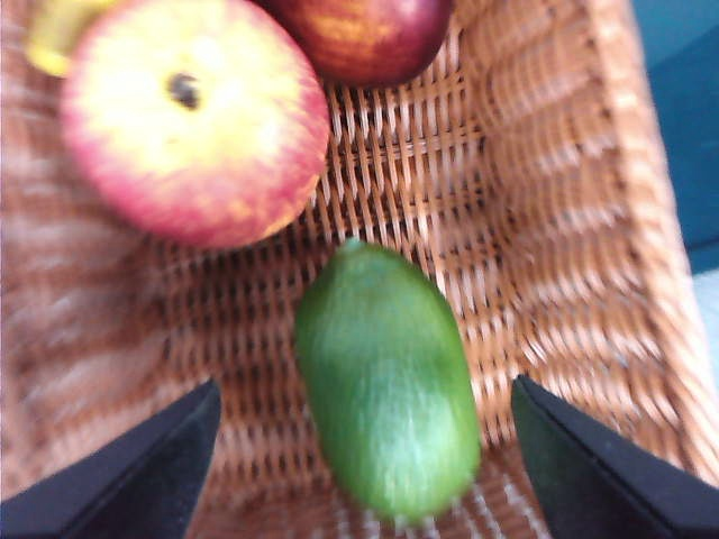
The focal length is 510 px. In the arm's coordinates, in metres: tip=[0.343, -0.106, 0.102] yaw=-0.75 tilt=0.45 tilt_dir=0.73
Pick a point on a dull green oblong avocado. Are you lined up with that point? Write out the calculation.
Dull green oblong avocado: at (389, 383)
Going straight down, the gripper lands at: (369, 384)
Error right in the image ≈ 0.005 m
Error up in the image ≈ 0.001 m
Image right, in the arm's axes = (cos(yaw), sin(yaw)) = (cos(-0.75), sin(-0.75)) = (0.732, -0.682)
Image up, in the arm's axes = (-sin(yaw), cos(yaw)) = (0.682, 0.732)
Move = error right × image right + error up × image up = 0.005 × (0.732, -0.682) + 0.001 × (0.682, 0.732) = (0.004, -0.003) m
Target = tip + move = (0.343, -0.106) + (0.004, -0.003) = (0.347, -0.109) m
Length of the move = √(0.004² + (-0.003)²) = 0.005 m
Lined up (within 0.02 m)? 0.005 < 0.02, so yes
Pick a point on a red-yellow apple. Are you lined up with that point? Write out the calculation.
Red-yellow apple: at (192, 117)
Going straight down, the gripper lands at: (369, 384)
Error right in the image ≈ -0.044 m
Error up in the image ≈ 0.067 m
Image right, in the arm's axes = (cos(yaw), sin(yaw)) = (cos(-0.75), sin(-0.75)) = (0.732, -0.682)
Image up, in the arm's axes = (-sin(yaw), cos(yaw)) = (0.682, 0.732)
Move = error right × image right + error up × image up = -0.044 × (0.732, -0.682) + 0.067 × (0.682, 0.732) = (0.013, 0.079) m
Target = tip + move = (0.343, -0.106) + (0.013, 0.079) = (0.356, -0.027) m
Length of the move = √(0.013² + 0.079²) = 0.080 m
Lined up (within 0.02 m)? 0.080 ≥ 0.02, so no
